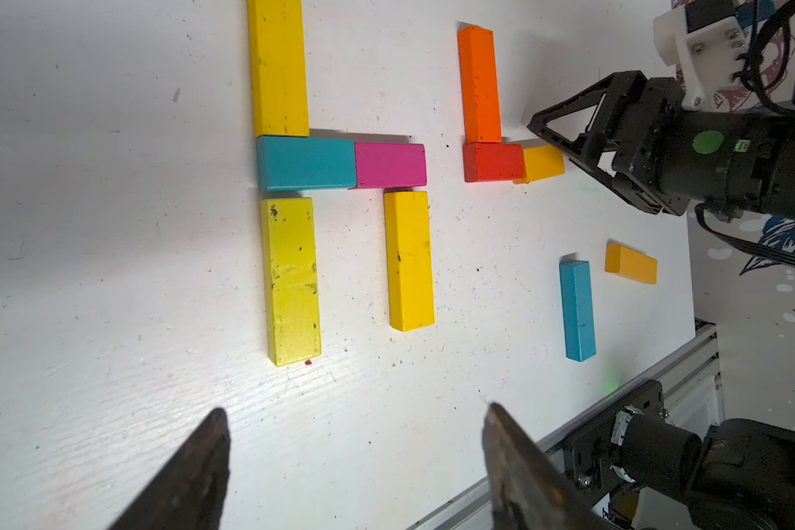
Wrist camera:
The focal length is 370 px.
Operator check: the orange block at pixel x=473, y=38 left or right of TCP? right
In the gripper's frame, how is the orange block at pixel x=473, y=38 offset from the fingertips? right 9.8 cm, up 7.1 cm, forward 26.4 cm
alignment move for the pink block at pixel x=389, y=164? right 2.5 cm, up 0.3 cm
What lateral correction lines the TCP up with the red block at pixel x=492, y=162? right 11.4 cm
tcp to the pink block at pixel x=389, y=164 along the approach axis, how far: ~17.4 cm
